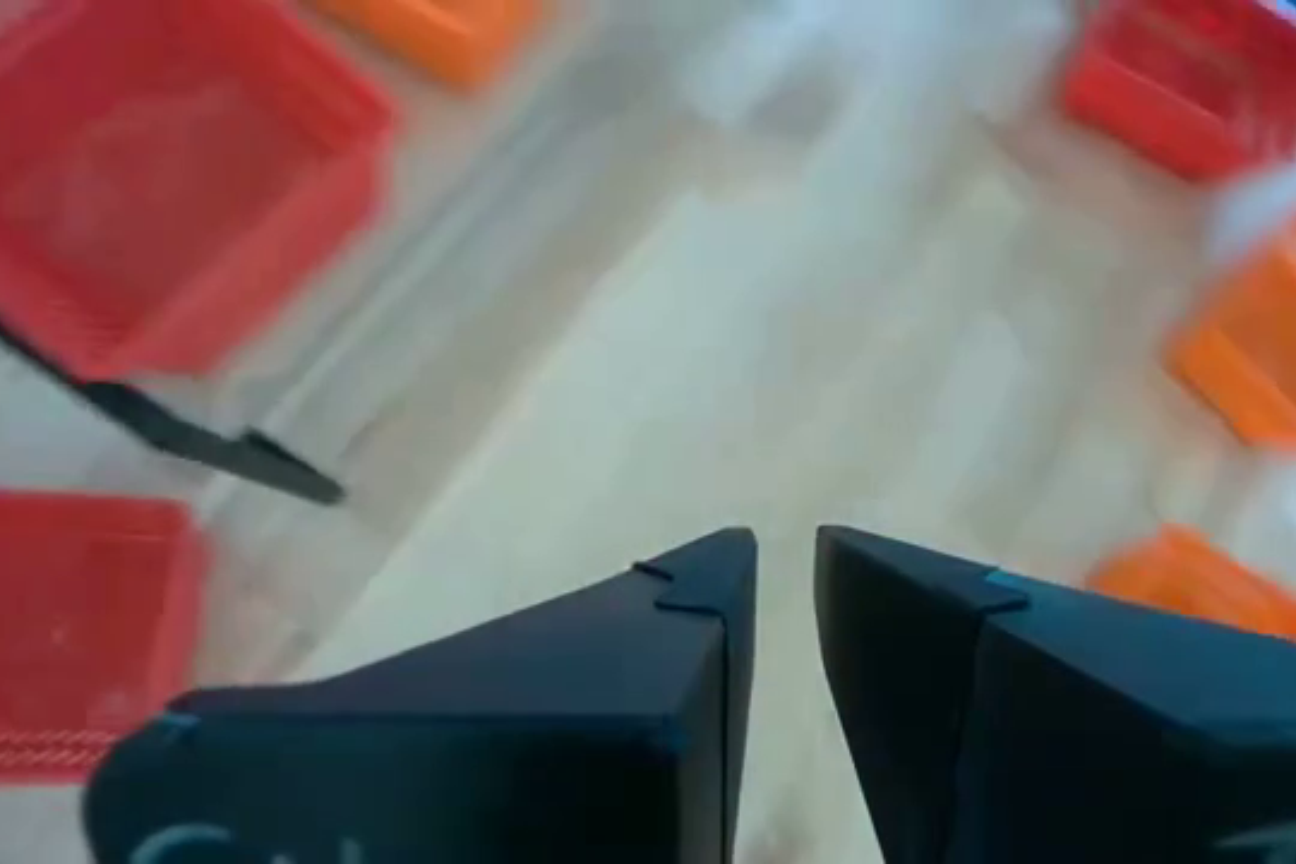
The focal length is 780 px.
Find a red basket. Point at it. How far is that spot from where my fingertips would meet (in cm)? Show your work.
Where the fingertips would meet: pixel (779, 577), depth ≈ 11.0 cm
Red basket: pixel (68, 572), depth ≈ 34.9 cm
Forward = object depth − fingertip depth = 34.9 − 11.0 = 23.9 cm
Right of the fingertips ≈ -30.1 cm
Down from the fingertips ≈ 4.1 cm
Straight-line distance = √(forward² + right² + down²) = √(23.9² + (-30.1)² + 4.1²) = 38.7 cm
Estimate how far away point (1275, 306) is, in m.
0.537
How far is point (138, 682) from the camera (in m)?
0.344
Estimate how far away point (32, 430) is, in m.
0.373
